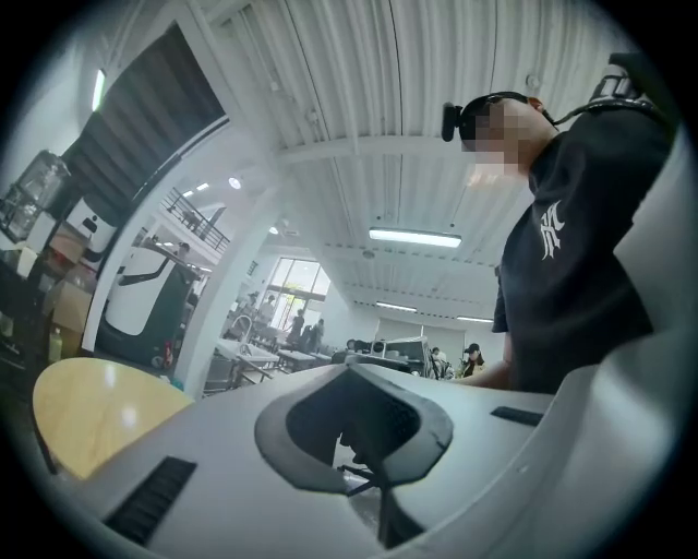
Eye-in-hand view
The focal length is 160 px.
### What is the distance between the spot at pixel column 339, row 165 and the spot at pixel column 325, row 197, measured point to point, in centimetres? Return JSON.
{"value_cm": 55.7}

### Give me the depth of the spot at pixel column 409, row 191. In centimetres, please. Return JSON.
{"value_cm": 178.8}

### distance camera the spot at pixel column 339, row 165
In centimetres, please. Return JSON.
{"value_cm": 168.7}

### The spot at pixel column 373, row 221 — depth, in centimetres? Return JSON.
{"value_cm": 239.3}

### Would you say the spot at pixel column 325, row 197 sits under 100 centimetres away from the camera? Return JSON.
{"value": false}

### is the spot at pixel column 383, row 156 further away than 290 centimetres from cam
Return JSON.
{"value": false}

